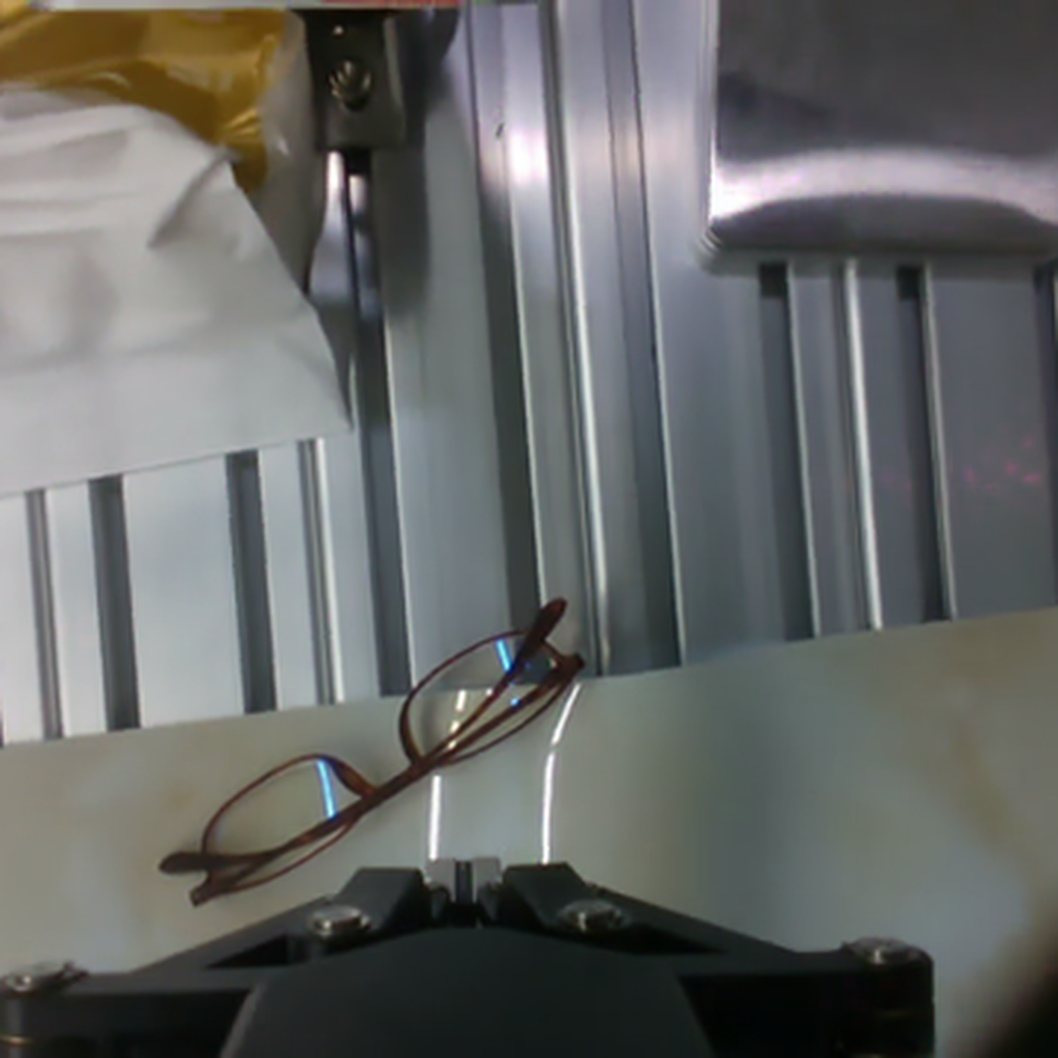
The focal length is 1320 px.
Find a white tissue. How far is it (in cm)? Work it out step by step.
Location: (63, 310)
Edge pixels: (26, 93), (98, 474)
Apparent size = sqrt((98 - 26)^2 + (474 - 93)^2) = 388 px
Actual size ≈ 10.8 cm
Depth = focal length * actual size / apparent size = 1320 * 10.8 / 388 = 36.7 cm
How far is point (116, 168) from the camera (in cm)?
32.7
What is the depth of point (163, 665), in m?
0.39
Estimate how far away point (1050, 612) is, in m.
0.39
